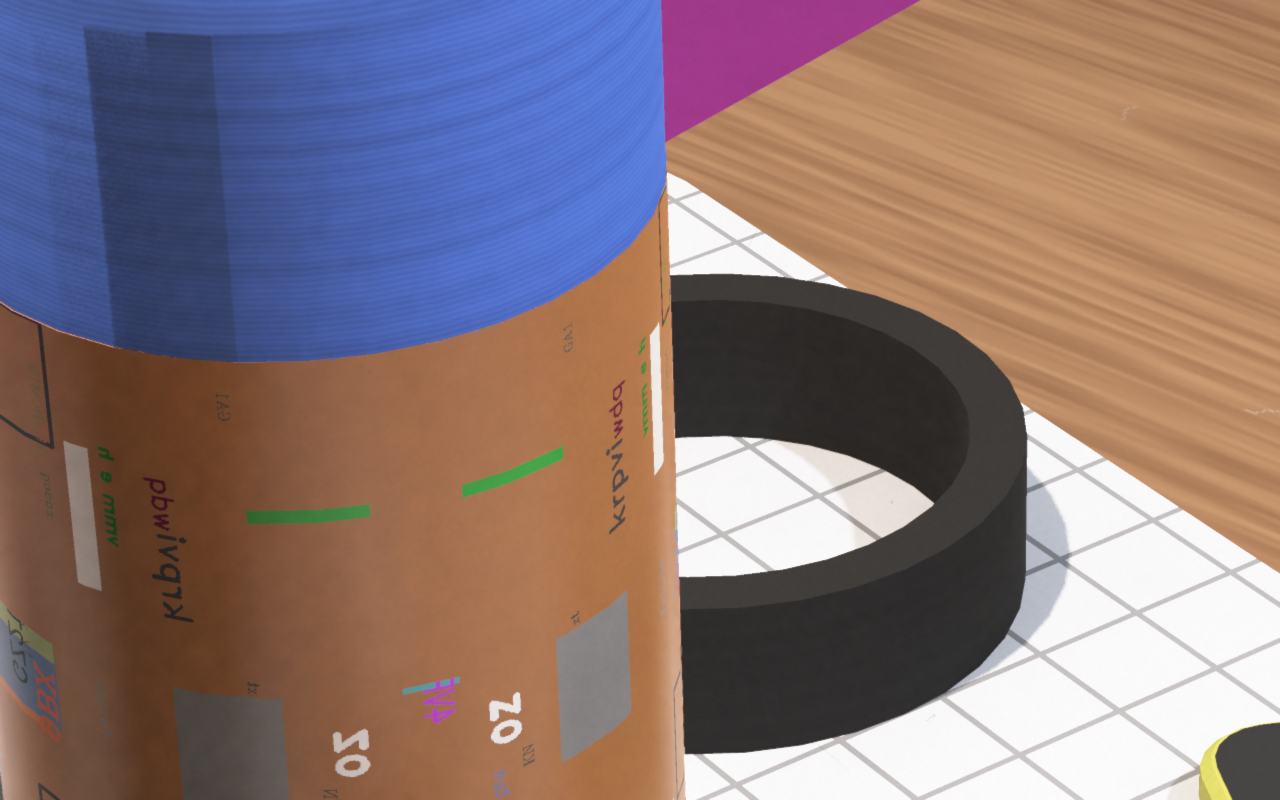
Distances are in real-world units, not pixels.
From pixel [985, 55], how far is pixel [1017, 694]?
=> I'd say 19.7 centimetres.
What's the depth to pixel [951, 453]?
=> The depth is 72.8 centimetres.
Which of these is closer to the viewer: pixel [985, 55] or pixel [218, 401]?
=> Should be pixel [218, 401].
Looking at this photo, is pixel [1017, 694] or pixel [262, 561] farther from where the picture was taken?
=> Pixel [1017, 694] is more distant.
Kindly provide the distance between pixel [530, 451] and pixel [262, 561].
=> I'd say 2.9 centimetres.
